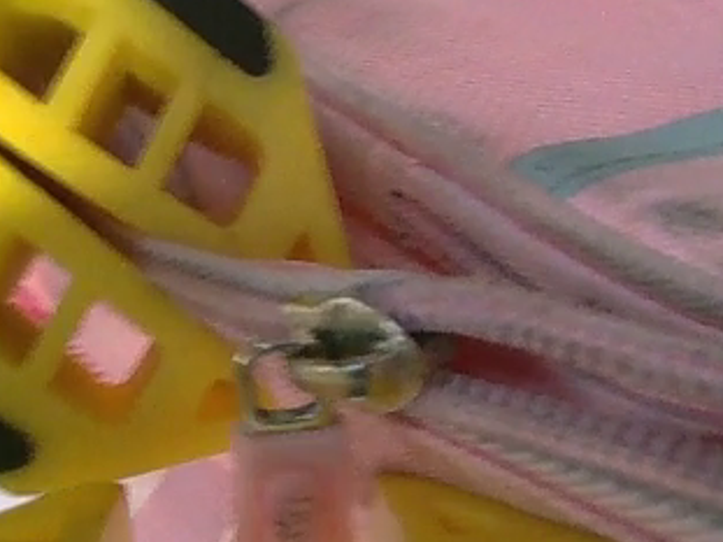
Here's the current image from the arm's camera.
**Question:** Looking at this photo, what's the depth of the spot at (117,380), in m?
**Answer:** 0.098

**Question:** How far is the spot at (703,303) located from the spot at (117,380), in m?
**Answer:** 0.059

**Question:** Distance of the spot at (563,505) from the lens, in m?
**Answer:** 0.081

**Question:** Checking: how far is the spot at (59,168) from my camera right now, in m?
**Answer:** 0.084

**Question:** Depth of the spot at (370,317) from the viewer, in m?
**Answer:** 0.082

**Question:** Is the spot at (105,84) less than 0.05 metres away from where the picture was taken? (yes/no)
**Answer:** No

**Question:** The spot at (370,317) to the spot at (59,168), how far, in m?
**Answer:** 0.032

**Question:** Estimate how far from the lens the spot at (96,282) is. Answer in m.
**Answer:** 0.089

